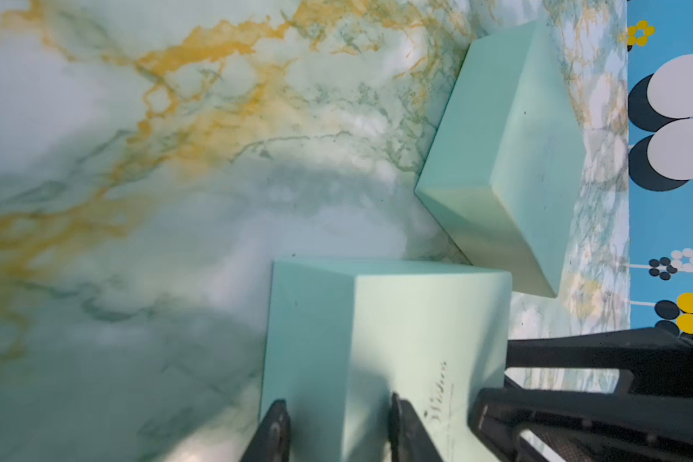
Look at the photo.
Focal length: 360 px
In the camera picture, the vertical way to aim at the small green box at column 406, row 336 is up.
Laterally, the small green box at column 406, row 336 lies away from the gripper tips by 22 mm to the right.
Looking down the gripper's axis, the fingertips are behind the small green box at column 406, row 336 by 15 mm.
